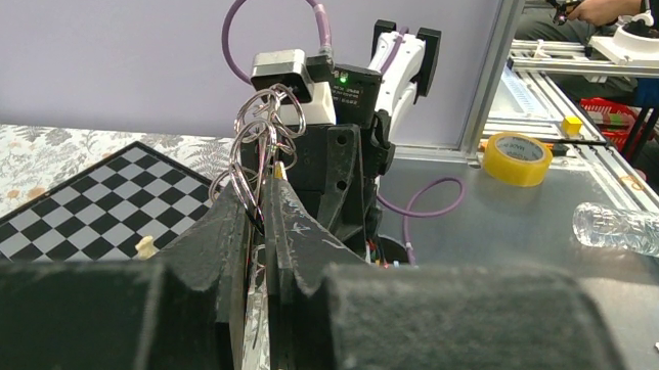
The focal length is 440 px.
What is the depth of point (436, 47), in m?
0.612
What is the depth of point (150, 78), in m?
0.877
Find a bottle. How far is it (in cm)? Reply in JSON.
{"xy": [644, 232], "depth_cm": 62.0}
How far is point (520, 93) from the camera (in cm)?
105.9
